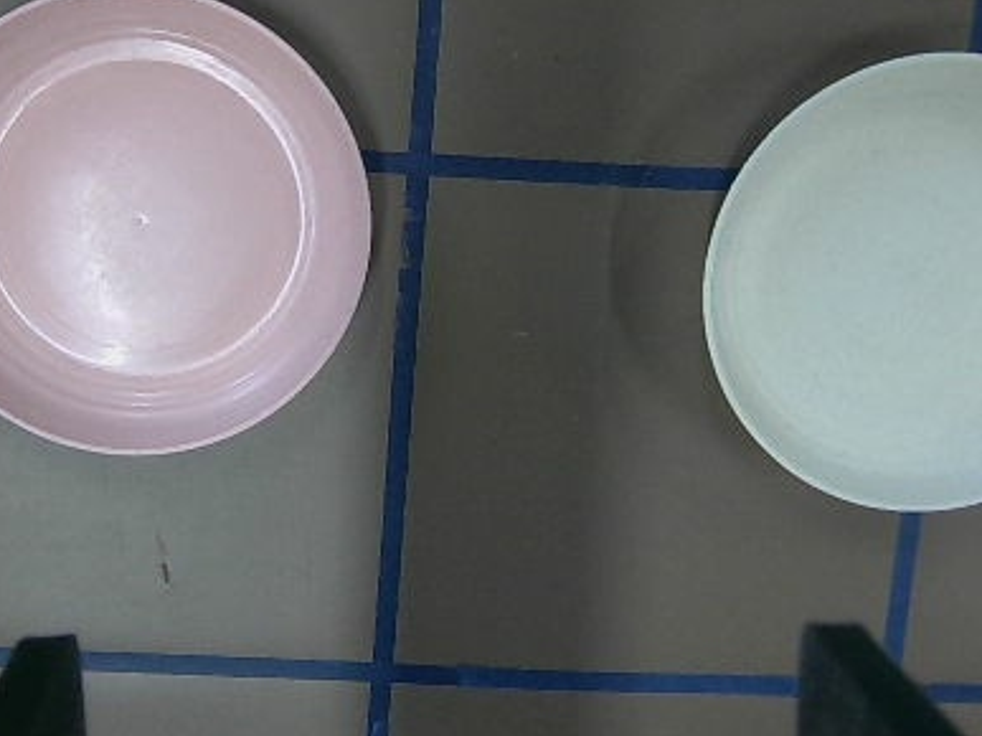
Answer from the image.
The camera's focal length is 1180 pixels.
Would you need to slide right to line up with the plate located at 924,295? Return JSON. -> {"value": true}
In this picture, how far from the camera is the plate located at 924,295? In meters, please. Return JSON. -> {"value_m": 0.528}
